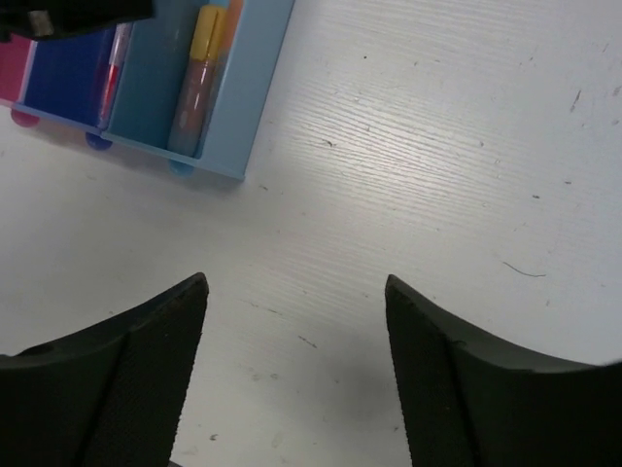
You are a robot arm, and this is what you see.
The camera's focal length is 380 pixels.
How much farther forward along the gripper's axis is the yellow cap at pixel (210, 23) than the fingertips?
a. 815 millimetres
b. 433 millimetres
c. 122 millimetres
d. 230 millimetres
d
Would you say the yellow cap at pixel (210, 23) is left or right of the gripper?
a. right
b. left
b
